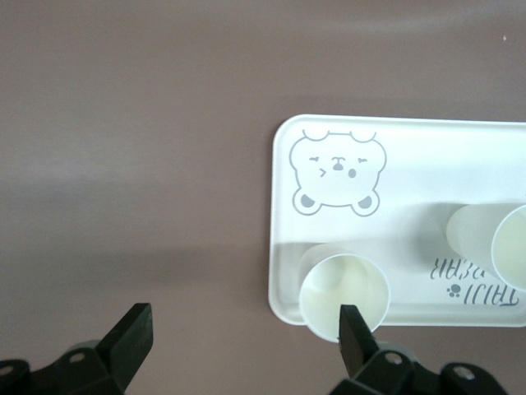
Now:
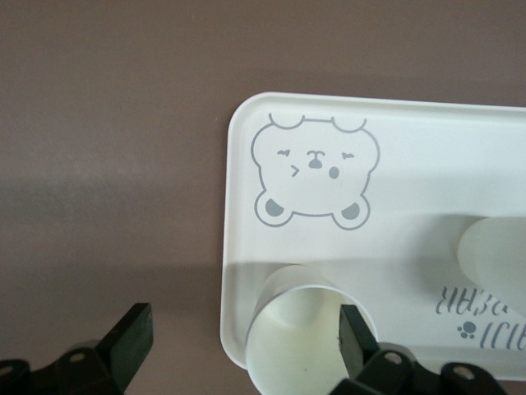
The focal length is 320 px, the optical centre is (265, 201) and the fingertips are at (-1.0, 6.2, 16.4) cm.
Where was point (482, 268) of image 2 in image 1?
[466, 243]
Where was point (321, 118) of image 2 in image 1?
[342, 132]
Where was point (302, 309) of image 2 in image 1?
[329, 276]
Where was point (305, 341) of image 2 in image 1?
[333, 300]
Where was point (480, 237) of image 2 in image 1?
[463, 219]
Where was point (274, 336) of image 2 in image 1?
[310, 297]
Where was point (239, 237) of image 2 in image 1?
[281, 224]
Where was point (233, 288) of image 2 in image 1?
[277, 262]
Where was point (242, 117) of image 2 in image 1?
[283, 133]
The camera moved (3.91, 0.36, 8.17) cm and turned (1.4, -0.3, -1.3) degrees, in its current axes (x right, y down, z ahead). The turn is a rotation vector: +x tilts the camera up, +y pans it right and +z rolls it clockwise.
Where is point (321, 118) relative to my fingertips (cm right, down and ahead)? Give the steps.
Same point in image 1: (342, 132)
Lens distortion: small
Without the rotation = (342, 132) rotated by (-1.4, 0.3, 1.3) degrees = (345, 142)
Parallax in x = 345 - 321 = 24 px
Pixels from centre = 345 - 265 = 80 px
Depth = (focal length * move right - pixels from centre * move ahead) / parallax = (320 * 3.91 - 80 * 8.17) / 24 = (1251.2 - 653.6) / 24 = 597.6 / 24 = 24.9 cm
Right of the camera = (x - centre x) * depth / focal length = (321 - 265) * 24.9 / 320 = 4.4 cm
Down from the camera = (y - centre y) * depth / focal length = (118 - 201) * 24.9 / 320 = -6.5 cm
Offset = (right, down, depth) - fingertips = (4.4, -6.5, 24.9) - (-1.0, 6.2, 16.4) = (5.4, -12.7, 8.5) cm
Between the fingers? no
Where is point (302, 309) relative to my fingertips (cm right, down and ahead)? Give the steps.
Same point in image 1: (329, 276)
Lens distortion: small
Without the rotation = (329, 276) rotated by (-1.4, 0.3, 1.3) degrees = (329, 286)
Parallax in x = 329 - 302 = 27 px
Pixels from centre = 329 - 265 = 64 px
Depth = (focal length * move right - pixels from centre * move ahead) / parallax = (320 * 3.91 - 64 * 8.17) / 27 = (1251.2 - 522.88) / 27 = 728.32 / 27 = 27.0 cm
Right of the camera = (x - centre x) * depth / focal length = (302 - 265) * 27.0 / 320 = 3.1 cm
Down from the camera = (y - centre y) * depth / focal length = (309 - 201) * 27.0 / 320 = 9.1 cm
Offset = (right, down, depth) - fingertips = (3.1, 9.1, 27.0) - (-1.0, 6.2, 16.4) = (4.1, 2.9, 10.6) cm
Between the fingers? no
